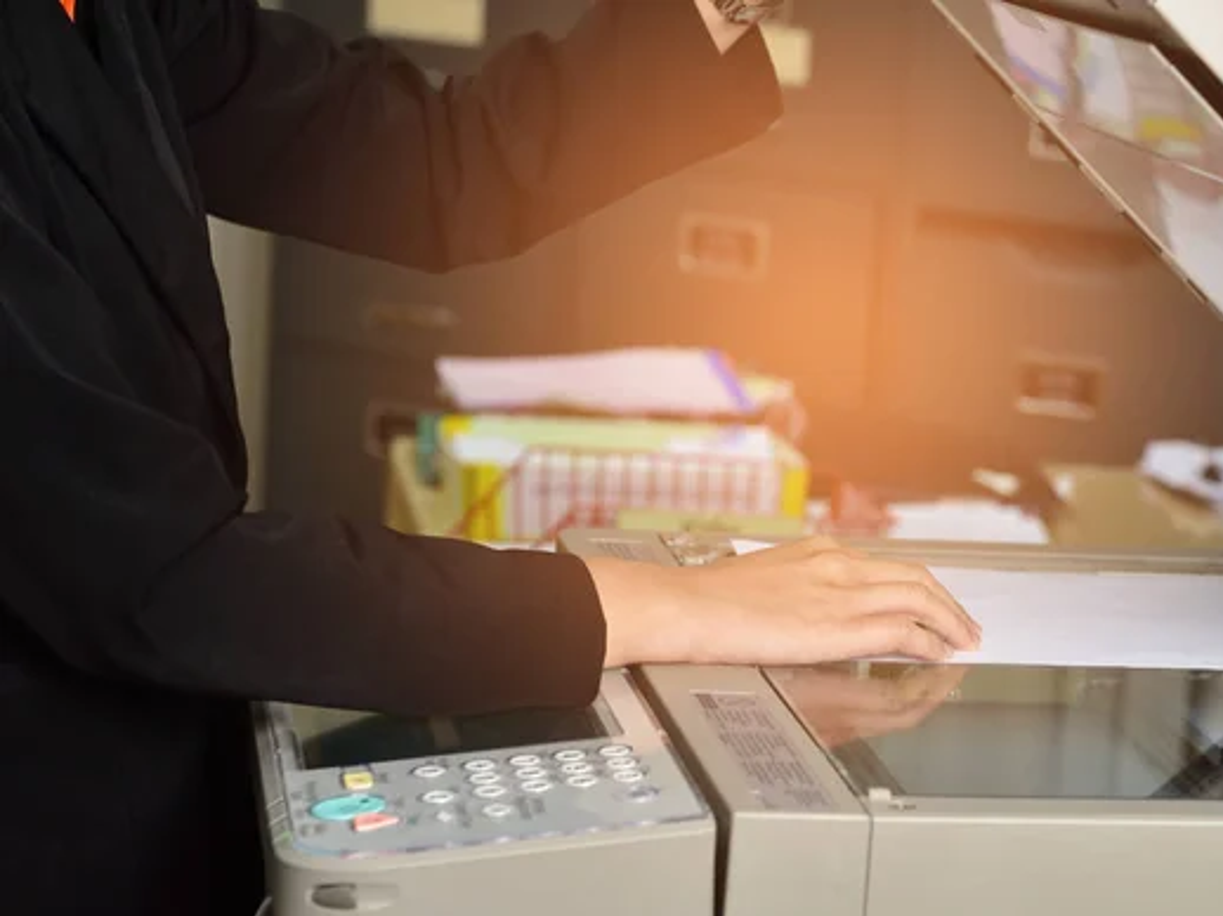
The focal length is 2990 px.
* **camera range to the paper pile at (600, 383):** 234 cm.
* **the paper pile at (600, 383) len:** 24 cm.
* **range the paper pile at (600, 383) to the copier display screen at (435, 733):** 112 cm.
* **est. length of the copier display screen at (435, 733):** 13 cm.
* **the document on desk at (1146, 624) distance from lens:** 141 cm.
